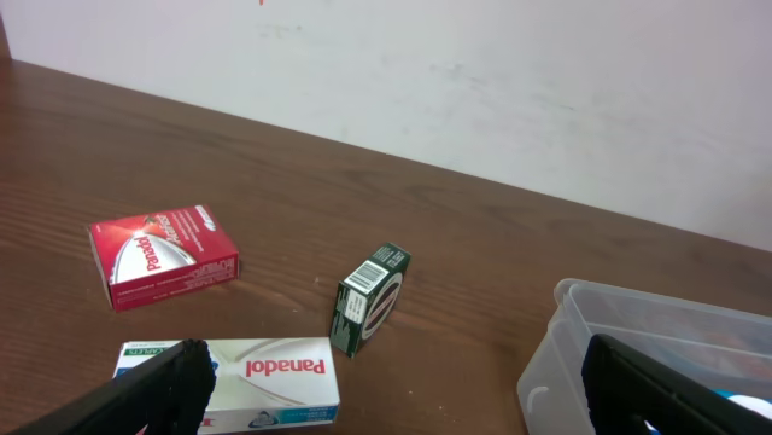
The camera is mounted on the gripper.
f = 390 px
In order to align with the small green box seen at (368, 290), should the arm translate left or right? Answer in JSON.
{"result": "left"}
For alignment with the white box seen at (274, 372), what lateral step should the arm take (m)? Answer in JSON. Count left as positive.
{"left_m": 0.068}
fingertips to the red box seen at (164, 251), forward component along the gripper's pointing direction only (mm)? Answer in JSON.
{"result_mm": 177}
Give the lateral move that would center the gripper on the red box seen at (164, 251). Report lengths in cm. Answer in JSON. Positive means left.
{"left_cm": 16.6}
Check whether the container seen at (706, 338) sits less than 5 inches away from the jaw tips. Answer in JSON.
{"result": false}
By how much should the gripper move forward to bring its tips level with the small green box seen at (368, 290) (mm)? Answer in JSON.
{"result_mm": 141}
